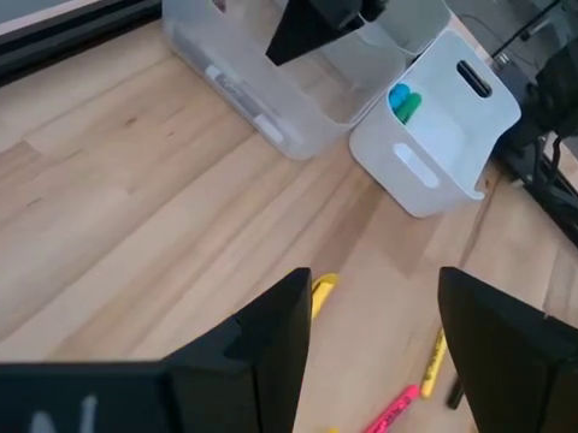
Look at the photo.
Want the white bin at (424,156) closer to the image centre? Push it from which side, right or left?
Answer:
right
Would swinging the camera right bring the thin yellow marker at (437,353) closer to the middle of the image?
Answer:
yes
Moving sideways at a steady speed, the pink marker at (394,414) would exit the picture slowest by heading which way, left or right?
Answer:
left
